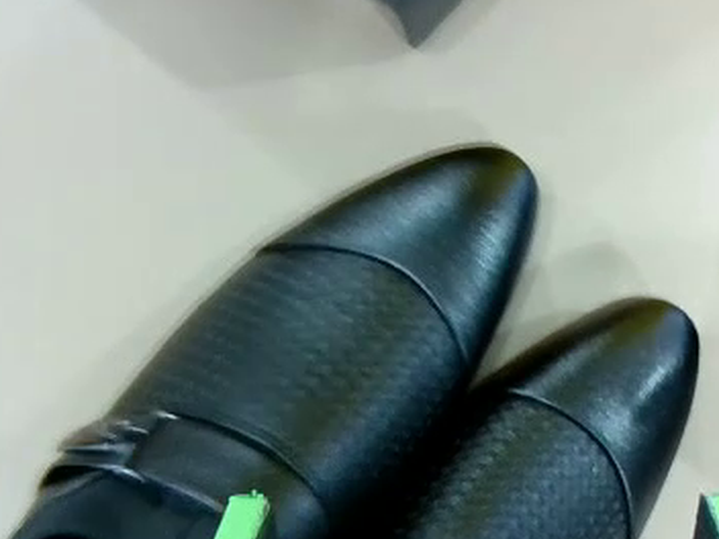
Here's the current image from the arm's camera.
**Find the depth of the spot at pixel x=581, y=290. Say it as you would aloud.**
twenty-eight centimetres

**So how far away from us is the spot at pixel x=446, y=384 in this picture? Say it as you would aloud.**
twenty-three centimetres

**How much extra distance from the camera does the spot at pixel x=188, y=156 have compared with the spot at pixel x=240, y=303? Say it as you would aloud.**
five centimetres

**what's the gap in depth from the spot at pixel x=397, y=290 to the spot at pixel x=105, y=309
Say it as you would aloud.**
four centimetres

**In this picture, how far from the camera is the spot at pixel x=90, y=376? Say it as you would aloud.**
twenty-seven centimetres

